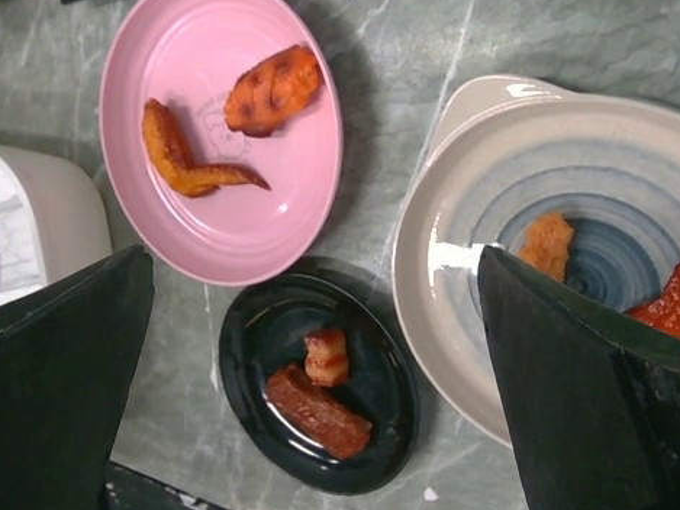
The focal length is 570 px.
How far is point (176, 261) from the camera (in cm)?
39.6
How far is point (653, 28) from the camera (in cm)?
25.4
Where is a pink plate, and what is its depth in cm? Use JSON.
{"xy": [209, 23], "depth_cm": 37.0}
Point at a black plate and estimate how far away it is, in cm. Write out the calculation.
Pixel: (270, 319)
Opposite edges: (235, 301), (401, 467)
Span in the image = √((401 - 235)² + (467 - 301)²) = 235 px
Actual span ≈ 14.6 cm
Distance from the camera = focal length · actual span / span in the image = 570 · 14.6 / 235 = 35.4 cm
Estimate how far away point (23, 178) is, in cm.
39.1
